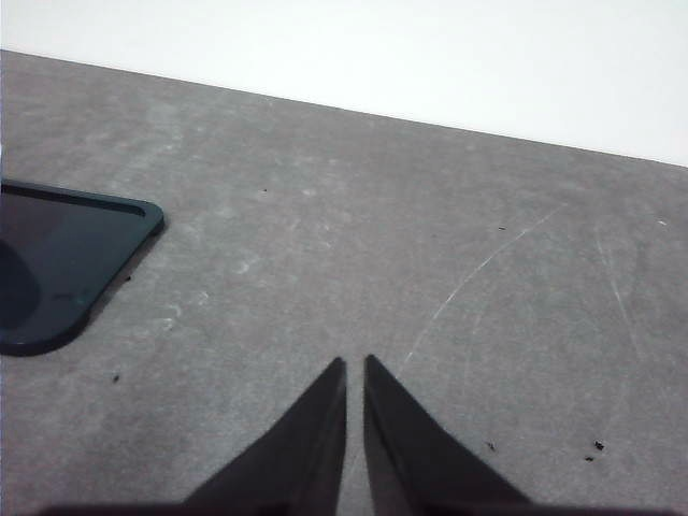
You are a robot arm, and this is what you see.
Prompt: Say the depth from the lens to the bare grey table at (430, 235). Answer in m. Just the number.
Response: 0.429

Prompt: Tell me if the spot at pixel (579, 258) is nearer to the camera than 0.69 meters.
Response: Yes.

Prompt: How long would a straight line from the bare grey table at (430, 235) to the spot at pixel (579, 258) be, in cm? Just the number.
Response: 13.8

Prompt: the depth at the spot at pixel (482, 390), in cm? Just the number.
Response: 28.6

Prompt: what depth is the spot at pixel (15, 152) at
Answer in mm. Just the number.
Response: 433

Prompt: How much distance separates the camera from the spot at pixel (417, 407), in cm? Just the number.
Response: 9.4

